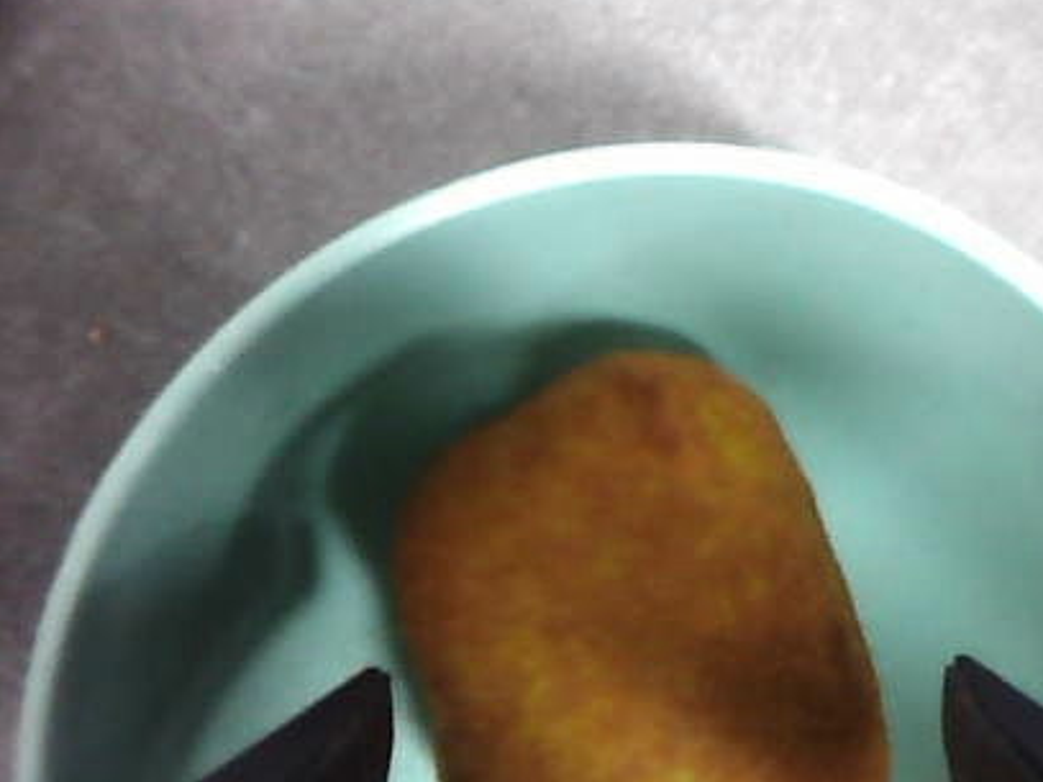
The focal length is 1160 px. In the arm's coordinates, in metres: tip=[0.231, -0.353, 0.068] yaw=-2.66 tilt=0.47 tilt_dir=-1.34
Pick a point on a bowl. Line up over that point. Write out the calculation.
Bowl: pixel (1021, 503)
Spot straight below the gripper: (682, 696)
Offset right in the picture ≈ 0.043 m
Offset up in the picture ≈ 0.020 m
Picture right, in the arm's axes = (cos(yaw), sin(yaw)) = (cos(-2.66), sin(-2.66)) = (-0.886, -0.463)
Picture up, in the arm's axes = (-sin(yaw), cos(yaw)) = (0.463, -0.886)
Move = offset right × picture right + offset up × picture up = 0.043 × (-0.886, -0.463) + 0.020 × (0.463, -0.886) = (-0.029, -0.038) m
New position = tip + move = (0.231, -0.353) + (-0.029, -0.038) = (0.202, -0.391) m
Distance to move = √((-0.029)² + (-0.038)²) = 0.048 m
Lined up before moving (within 0.02 m)? 0.048 ≥ 0.02, so no
